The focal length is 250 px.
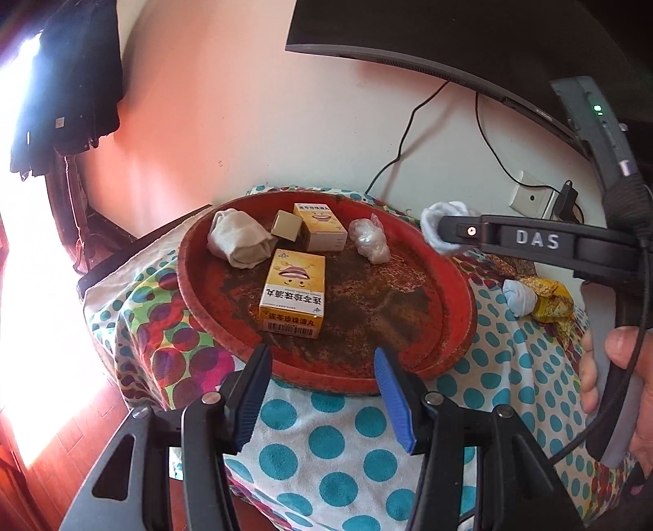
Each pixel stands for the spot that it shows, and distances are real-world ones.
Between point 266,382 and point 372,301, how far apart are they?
0.18m

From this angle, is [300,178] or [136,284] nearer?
[136,284]

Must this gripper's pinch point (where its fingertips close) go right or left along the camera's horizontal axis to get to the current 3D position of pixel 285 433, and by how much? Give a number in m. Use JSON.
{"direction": "left", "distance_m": 0.023}

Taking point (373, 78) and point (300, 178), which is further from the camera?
point (300, 178)

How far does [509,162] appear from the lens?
35.0 cm

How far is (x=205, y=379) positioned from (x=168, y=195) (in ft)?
3.01

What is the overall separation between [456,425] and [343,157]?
0.54 metres

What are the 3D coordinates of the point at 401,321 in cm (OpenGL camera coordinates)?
(8.1, -4.1, -24.7)

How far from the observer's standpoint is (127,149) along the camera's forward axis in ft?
2.56

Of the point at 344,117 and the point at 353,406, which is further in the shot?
the point at 344,117

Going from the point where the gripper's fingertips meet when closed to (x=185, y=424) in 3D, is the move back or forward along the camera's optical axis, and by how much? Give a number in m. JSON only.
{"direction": "back", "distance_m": 0.073}

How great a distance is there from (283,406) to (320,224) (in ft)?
0.73

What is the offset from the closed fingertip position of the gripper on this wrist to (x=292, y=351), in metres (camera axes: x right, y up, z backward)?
(-0.024, -0.021, -0.064)

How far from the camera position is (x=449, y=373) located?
20.1 centimetres

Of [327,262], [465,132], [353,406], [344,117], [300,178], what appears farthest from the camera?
[300,178]

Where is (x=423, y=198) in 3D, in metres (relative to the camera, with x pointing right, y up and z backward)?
(0.212, 0.174, -0.473)

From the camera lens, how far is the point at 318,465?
127mm

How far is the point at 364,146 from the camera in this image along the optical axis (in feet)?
1.53

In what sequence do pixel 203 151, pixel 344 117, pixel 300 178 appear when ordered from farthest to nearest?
pixel 203 151, pixel 300 178, pixel 344 117

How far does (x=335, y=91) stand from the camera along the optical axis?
42.1 centimetres

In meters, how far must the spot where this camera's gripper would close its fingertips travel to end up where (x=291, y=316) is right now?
0.07

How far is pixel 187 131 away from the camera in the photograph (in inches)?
24.17

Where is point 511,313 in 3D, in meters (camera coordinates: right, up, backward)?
(0.269, -0.045, -0.281)

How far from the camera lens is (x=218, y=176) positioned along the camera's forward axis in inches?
25.98

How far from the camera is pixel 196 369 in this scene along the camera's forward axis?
163 millimetres

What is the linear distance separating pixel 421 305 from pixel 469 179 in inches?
12.74

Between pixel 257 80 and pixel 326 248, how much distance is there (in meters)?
0.51
